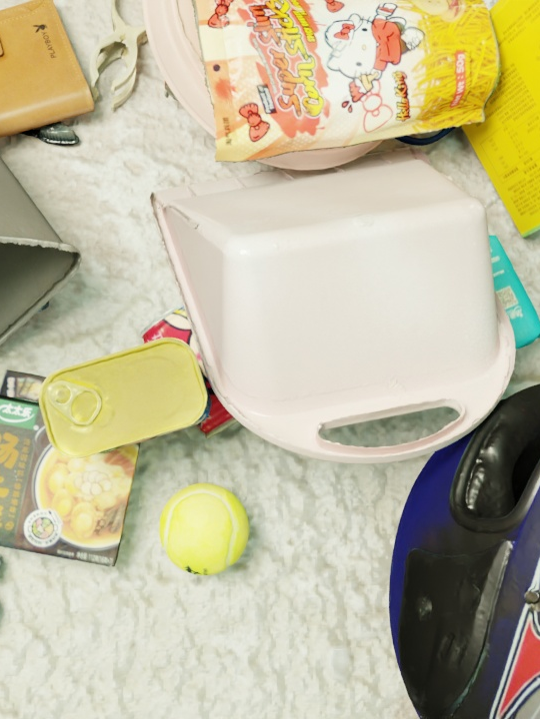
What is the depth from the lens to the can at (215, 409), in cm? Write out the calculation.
Edges: (166, 313), (221, 433)
Real size across the view ≈ 9.7 cm
Size in pixels = √((221 − 166)² + (433 − 313)²) = 132 px
Focal length ≈ 920 px
Depth = focal length × real size ÷ size in pixels = 920 × 9.7 ÷ 132 = 67.6 cm
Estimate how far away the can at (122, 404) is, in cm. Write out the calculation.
Edges: (44, 423), (202, 374)
Real size across the view ≈ 10.8 cm
Size in pixels = √((202 − 44)² + (423 − 374)²) = 165 px
Depth = focal length × real size ÷ size in pixels = 920 × 10.8 ÷ 165 = 60.2 cm
